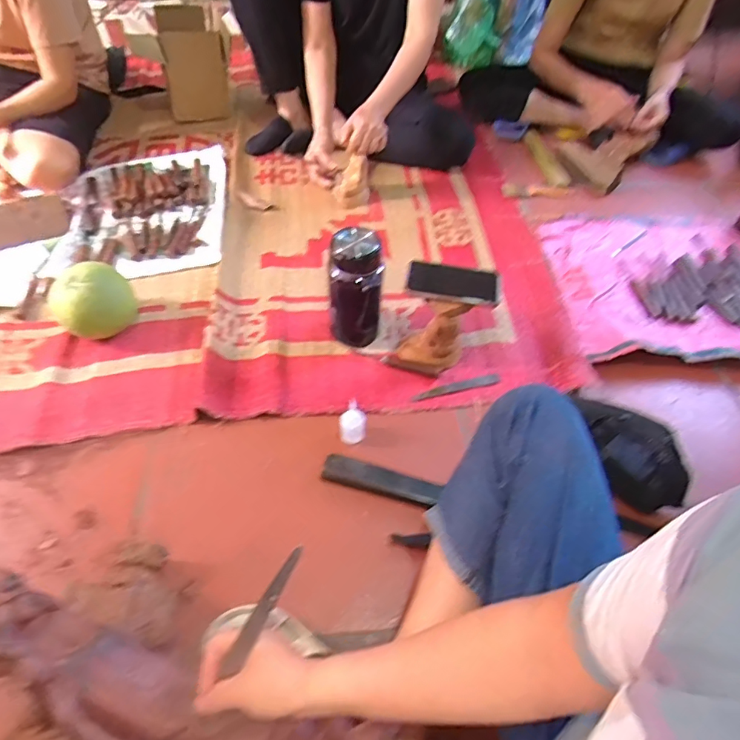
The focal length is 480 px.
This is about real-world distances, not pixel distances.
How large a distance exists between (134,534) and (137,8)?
5.626ft

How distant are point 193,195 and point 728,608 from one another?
1.216 meters

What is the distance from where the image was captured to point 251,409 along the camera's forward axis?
0.800m

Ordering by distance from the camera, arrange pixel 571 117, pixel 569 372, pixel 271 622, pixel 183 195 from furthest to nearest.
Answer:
1. pixel 571 117
2. pixel 183 195
3. pixel 569 372
4. pixel 271 622

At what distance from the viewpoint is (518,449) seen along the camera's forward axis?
522 millimetres

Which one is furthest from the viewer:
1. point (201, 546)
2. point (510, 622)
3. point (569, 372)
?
point (569, 372)

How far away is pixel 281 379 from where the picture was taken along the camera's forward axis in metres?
0.844

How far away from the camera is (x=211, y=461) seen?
2.556 feet

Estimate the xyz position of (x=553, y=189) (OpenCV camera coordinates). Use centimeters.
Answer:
(45.2, -44.3, 118.3)

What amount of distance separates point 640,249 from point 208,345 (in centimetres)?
95.6

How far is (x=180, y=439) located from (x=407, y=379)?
0.393 meters

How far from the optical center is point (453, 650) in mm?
391

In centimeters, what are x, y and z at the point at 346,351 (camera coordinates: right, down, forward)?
(-4.5, -3.5, 90.9)

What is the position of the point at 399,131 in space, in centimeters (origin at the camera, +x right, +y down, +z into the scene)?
(7.7, -62.9, 126.6)

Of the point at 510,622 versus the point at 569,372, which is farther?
the point at 569,372

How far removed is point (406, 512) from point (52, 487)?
1.735 feet

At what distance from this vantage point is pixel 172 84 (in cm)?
132.4

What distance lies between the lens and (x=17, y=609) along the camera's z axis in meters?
0.433

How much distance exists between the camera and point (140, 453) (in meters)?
0.767

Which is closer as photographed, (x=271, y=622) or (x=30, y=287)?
(x=271, y=622)

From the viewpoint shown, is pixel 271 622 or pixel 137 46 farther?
pixel 137 46

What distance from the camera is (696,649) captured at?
21.8 cm

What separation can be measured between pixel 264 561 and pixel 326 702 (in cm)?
36.4
